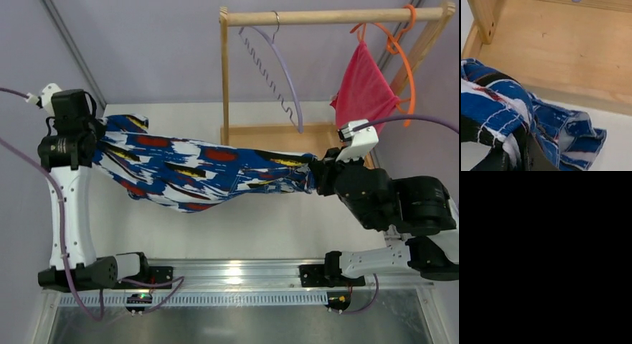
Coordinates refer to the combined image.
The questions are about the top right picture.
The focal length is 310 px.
Input: What's the camera's distance to the spot at (583,68)? Roughly is fine.
Output: The spot at (583,68) sits about 608 mm away.
Input: what depth is the spot at (624,49) at
Roughly is fine.
Output: Its depth is about 623 mm.
Input: How far does the spot at (591,102) lie from the point of view of this shot? Roughly is fine.
Output: Somewhere near 558 mm.
Input: How far back from the lens is the spot at (618,37)? Roughly is fine.
Output: I'd say 634 mm.
Input: For this image, determine the depth of the spot at (594,54). Roughly is fine.
Output: Looks like 620 mm.
Input: Guess how far the spot at (582,38) is from the lens. Roughly is fine.
Output: The camera is 637 mm from the spot at (582,38).
Input: What's the camera depth reading for the spot at (569,80)? Roughly is fine.
Output: It's roughly 599 mm from the lens.
